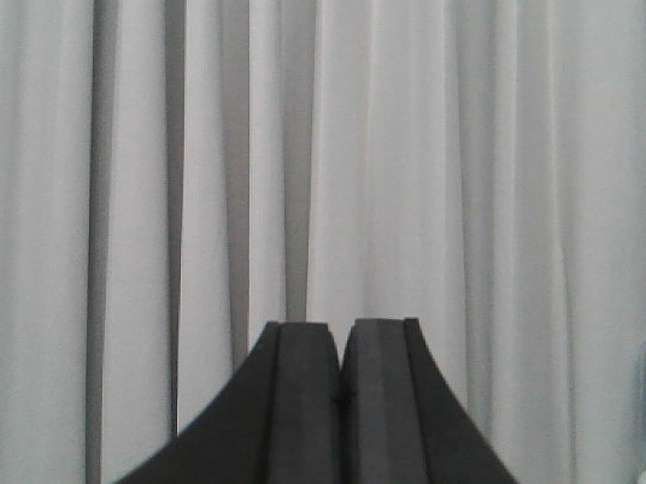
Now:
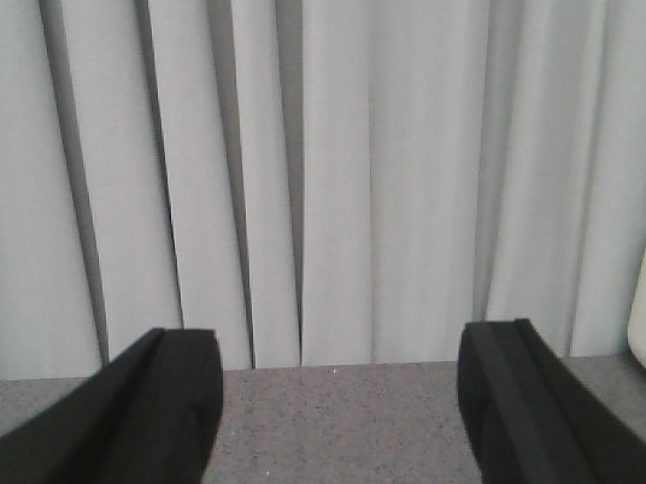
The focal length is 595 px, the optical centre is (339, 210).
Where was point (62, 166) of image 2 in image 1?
[83, 401]
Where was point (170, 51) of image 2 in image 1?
[195, 298]
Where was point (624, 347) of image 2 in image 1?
out of view
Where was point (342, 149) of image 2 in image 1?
hidden
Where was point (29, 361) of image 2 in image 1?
out of view
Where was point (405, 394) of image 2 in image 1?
out of view
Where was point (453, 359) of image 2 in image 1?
out of view
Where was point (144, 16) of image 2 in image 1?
[175, 269]
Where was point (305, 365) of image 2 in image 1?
out of view
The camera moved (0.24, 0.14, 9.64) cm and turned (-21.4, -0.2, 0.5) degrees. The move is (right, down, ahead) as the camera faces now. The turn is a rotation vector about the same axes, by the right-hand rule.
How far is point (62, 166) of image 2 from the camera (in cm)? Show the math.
Match in image 1: (83, 401)
Lens distortion: small
With the camera's turn undone = (83, 401) rotated by (21.4, 0.2, -0.5) degrees = (98, 175)
Shift in x = 98 − 62 = 36 px
Pixels from centre = 98 − 339 = -241 px
Depth = (focal length × move right − pixels from centre × move ahead) / shift = (595 × 0.24 − (-241) × 9.64) / 36 = (142.8 − (-2323.24)) / 36 = 2466.04 / 36 = 68.5 cm
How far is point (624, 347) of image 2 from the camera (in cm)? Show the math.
Match in image 1: out of view, so can't triangulate
Estimated depth ≈ 80.1 cm
